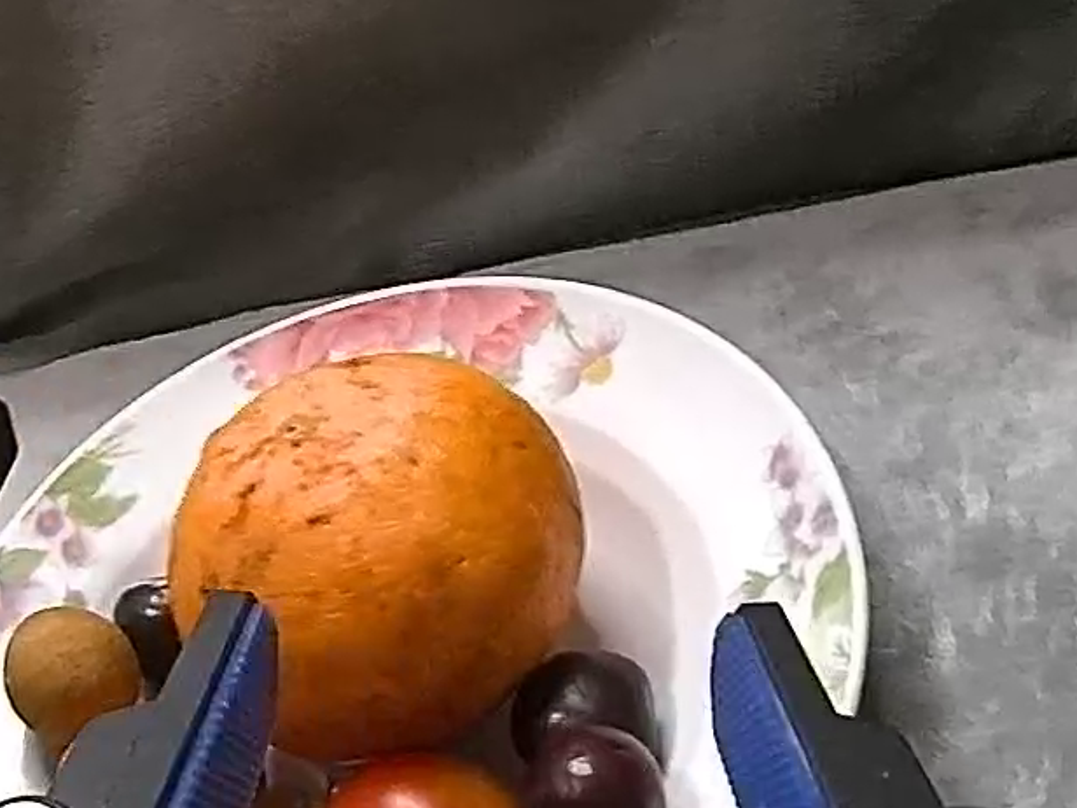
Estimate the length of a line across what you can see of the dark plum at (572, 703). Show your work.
Actual size ≈ 2.2 cm
Endpoints: (510, 707), (653, 699)
Size in pixels = √((653 − 510)² + (707 − 699)²) = 143 px
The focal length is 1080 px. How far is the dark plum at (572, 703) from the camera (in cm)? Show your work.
Distance from the camera = focal length × actual size ÷ size in pixels = 1080 × 2.2 ÷ 143 = 16.6 cm
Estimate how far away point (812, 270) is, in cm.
25.2
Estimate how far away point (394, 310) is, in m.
0.242
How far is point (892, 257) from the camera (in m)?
0.246
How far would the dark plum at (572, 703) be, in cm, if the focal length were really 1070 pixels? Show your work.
Distance from the camera = focal length × actual size ÷ size in pixels = 1070 × 2.2 ÷ 143 = 16.5 cm
